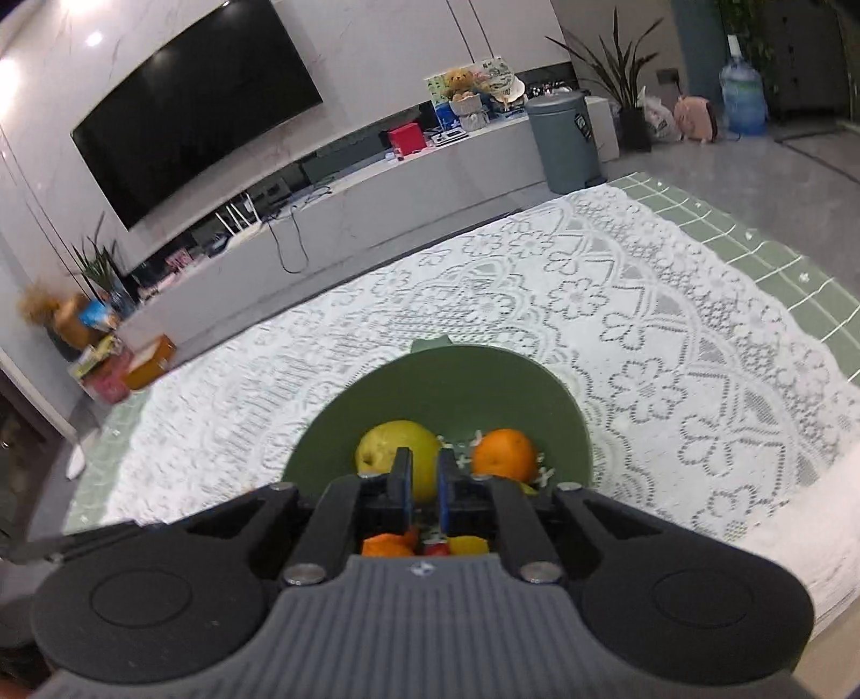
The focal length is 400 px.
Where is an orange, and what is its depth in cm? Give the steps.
Pixel: (506, 452)
Opposite edges: (475, 448), (536, 459)
Size in pixels = √((536 - 475)² + (459 - 448)²) = 62 px
Actual size ≈ 4.2 cm
Depth = focal length · actual size / size in pixels = 400 · 4.2 / 62 = 27.1 cm
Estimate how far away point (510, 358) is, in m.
0.256
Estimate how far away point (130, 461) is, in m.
0.516
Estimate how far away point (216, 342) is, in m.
1.754
